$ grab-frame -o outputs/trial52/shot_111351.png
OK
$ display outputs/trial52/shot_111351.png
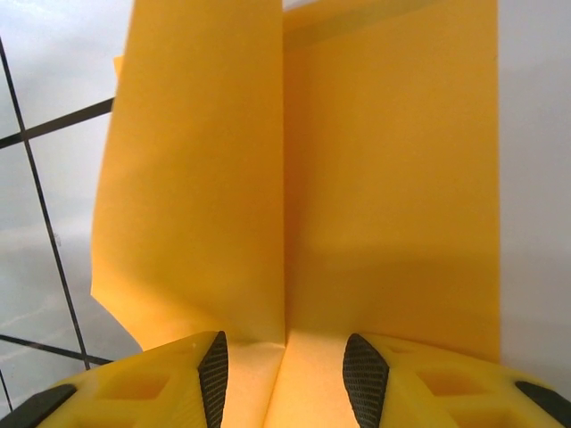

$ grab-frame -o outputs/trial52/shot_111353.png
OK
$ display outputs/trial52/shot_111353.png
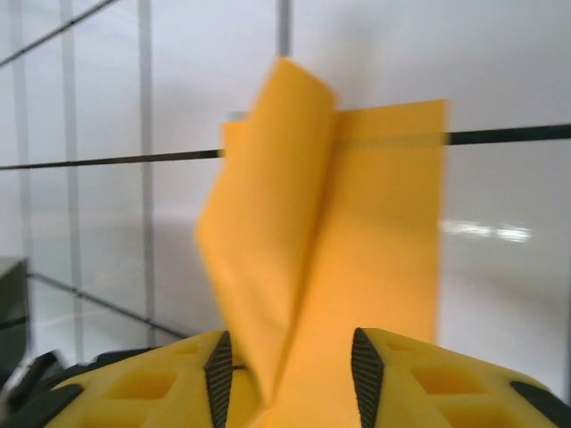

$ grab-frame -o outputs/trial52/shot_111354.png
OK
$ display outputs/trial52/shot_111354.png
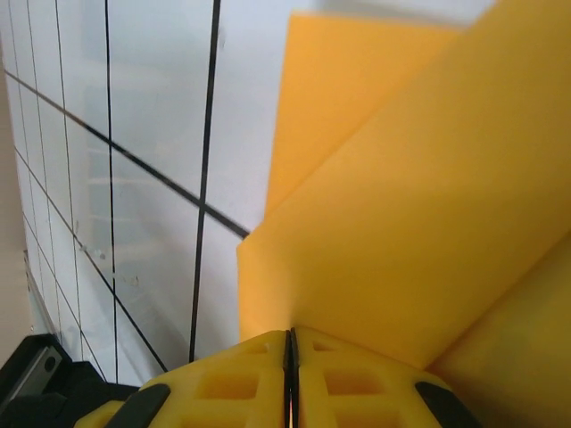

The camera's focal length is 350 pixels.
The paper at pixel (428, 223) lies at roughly sixty-three millimetres from the camera.
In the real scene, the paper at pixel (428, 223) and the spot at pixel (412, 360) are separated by twenty-nine millimetres, point to point.
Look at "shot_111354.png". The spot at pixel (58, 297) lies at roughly four hundred six millimetres from the camera.
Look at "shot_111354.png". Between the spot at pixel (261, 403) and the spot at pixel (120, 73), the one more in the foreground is the spot at pixel (261, 403).
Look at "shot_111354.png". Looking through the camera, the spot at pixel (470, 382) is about sixty-four millimetres away.
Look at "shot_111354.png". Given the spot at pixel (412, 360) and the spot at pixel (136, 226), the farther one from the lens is the spot at pixel (136, 226).
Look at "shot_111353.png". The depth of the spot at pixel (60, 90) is two hundred sixty-five millimetres.
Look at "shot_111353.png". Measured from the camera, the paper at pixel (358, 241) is one hundred twenty-nine millimetres away.
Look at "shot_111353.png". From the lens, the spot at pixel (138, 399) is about sixty millimetres away.
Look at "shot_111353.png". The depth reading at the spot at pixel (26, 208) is three hundred twenty-three millimetres.
